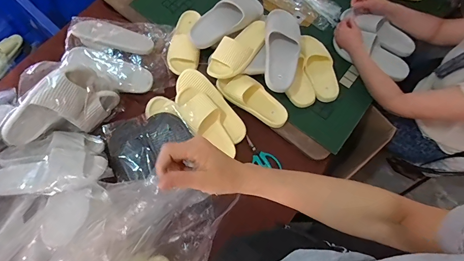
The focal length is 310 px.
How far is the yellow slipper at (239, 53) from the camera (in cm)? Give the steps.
Edges: (259, 20), (216, 79)
True size across the line of sight ≈ 22.5 cm
Size in pixels = sqrt((259 - 216)^2 + (79 - 20)^2) = 73 px
Depth = focal length * true size / size in pixels = 310 * 22.5 / 73 = 95.5 cm
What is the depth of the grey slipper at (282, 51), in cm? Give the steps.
Edges: (283, 10), (282, 93)
True size across the line of sight ≈ 24.9 cm
Size in pixels = sqrt((283 - 282)^2 + (93 - 10)^2) = 83 px
Depth = focal length * true size / size in pixels = 310 * 24.9 / 83 = 93.0 cm
